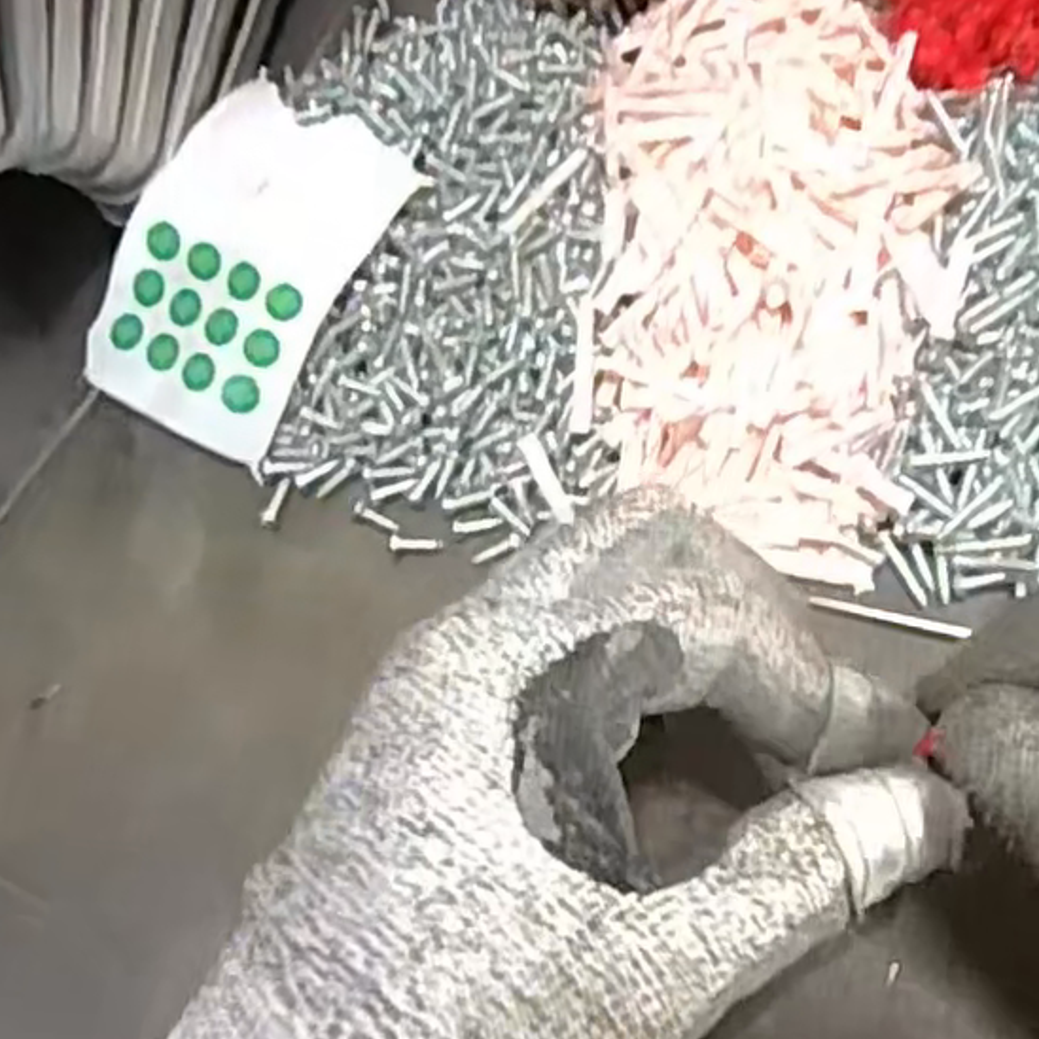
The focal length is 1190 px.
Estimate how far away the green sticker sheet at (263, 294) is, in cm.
31.2
